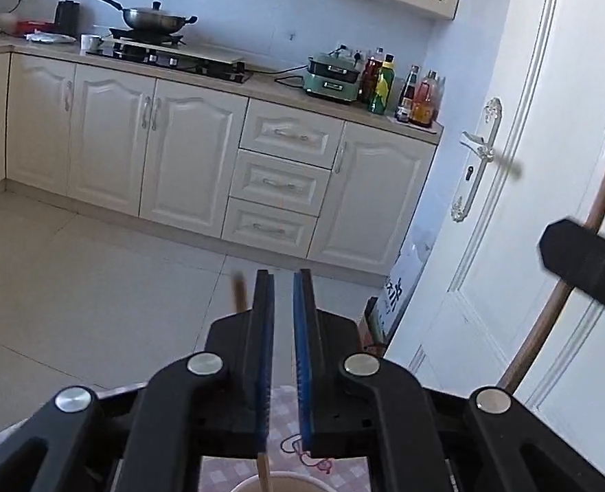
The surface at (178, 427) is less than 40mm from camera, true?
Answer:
no
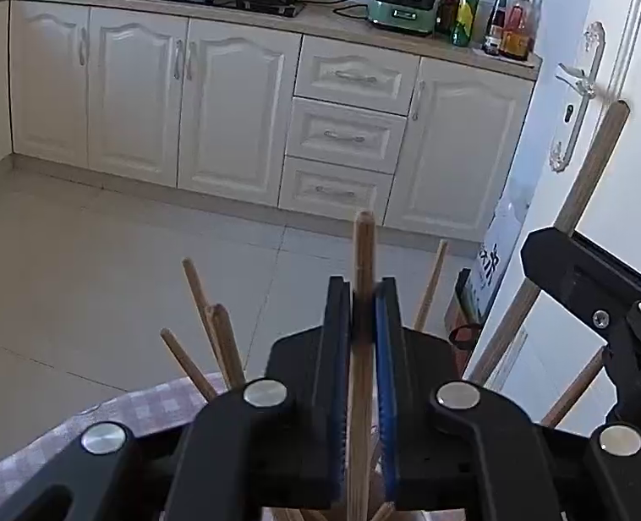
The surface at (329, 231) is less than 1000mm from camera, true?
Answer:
no
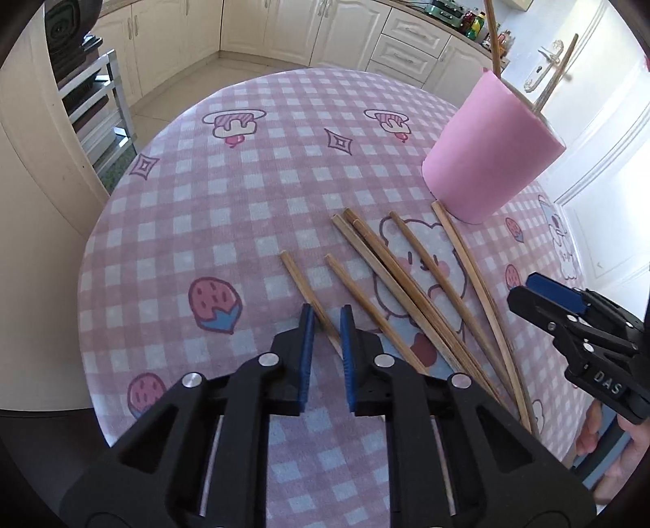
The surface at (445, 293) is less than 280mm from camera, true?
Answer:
yes
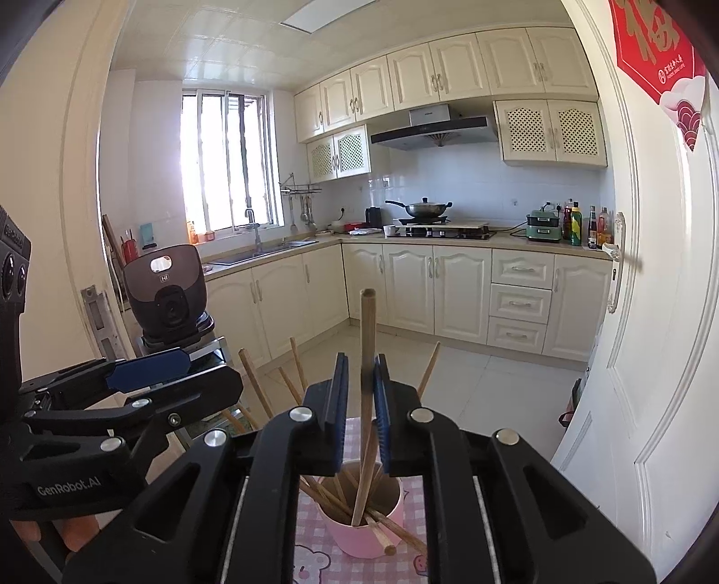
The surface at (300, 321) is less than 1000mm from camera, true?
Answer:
no
